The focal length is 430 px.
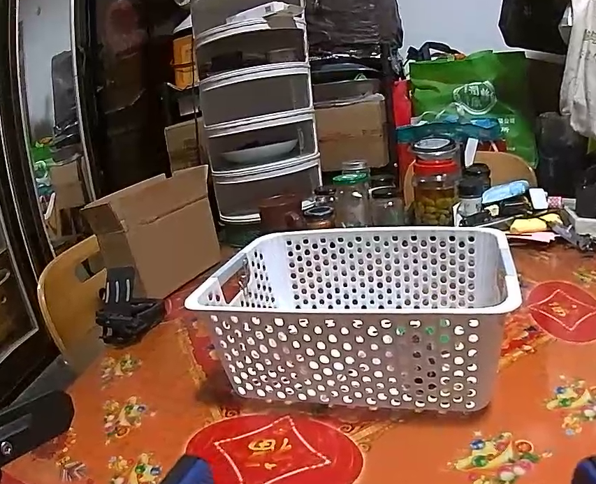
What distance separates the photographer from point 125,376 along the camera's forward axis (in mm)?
542

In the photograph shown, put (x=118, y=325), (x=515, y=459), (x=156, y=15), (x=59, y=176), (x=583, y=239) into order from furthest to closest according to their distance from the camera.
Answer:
(x=59, y=176), (x=156, y=15), (x=583, y=239), (x=118, y=325), (x=515, y=459)

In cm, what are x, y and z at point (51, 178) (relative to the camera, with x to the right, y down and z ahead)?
(-118.6, -35.8, 180.5)

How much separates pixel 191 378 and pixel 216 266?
0.38 metres

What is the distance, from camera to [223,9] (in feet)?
2.60

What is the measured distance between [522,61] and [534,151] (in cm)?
30.1

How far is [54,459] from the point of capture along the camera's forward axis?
40.0 cm

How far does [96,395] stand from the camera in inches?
20.07

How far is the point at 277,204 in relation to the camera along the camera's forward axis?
809 millimetres

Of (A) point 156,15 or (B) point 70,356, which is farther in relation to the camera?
(A) point 156,15

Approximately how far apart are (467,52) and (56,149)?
1738mm

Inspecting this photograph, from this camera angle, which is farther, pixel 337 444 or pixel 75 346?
pixel 75 346

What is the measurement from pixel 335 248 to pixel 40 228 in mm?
845

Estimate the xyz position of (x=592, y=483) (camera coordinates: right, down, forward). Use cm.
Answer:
(6.9, 5.6, 7.2)

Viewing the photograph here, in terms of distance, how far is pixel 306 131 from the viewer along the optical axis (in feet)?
2.97

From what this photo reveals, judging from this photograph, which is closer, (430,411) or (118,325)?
(430,411)

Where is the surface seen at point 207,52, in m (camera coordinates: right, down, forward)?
(-0.210, -0.417, 0.863)

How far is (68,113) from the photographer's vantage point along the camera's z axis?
1.65m

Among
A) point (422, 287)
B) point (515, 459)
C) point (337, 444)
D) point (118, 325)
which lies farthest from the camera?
point (118, 325)

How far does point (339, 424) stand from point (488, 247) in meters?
0.27

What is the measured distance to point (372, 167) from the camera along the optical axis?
1273 mm

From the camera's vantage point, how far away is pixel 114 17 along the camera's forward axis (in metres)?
1.14

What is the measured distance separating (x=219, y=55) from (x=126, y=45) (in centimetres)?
61.4
